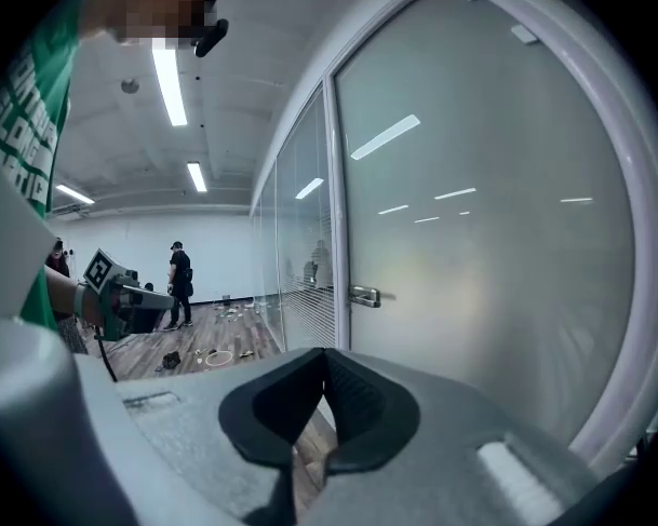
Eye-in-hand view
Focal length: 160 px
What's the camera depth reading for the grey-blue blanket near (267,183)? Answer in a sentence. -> There isn't a grey-blue blanket in this view.
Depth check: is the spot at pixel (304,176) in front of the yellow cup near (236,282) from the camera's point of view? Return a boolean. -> I don't see the yellow cup anywhere in the frame.
